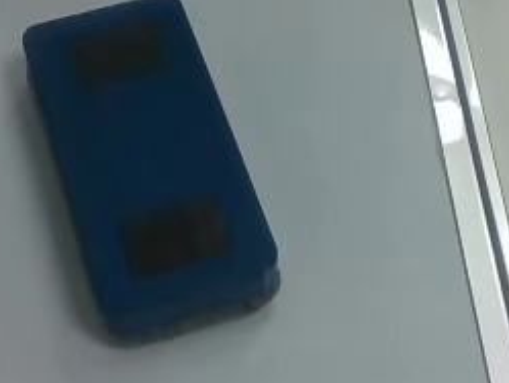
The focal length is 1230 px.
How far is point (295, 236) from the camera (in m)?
0.37
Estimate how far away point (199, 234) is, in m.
0.35
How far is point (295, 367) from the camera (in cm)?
34.6
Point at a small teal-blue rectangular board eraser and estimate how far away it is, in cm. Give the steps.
Position in the image: (174, 238)
Opposite edges: (64, 191), (234, 140)
Apparent size = sqrt((234 - 64)**2 + (191 - 140)**2) = 177 px
Real size ~ 5.2 cm
Distance = focal length * real size / apparent size = 1230 * 5.2 / 177 = 36.1 cm
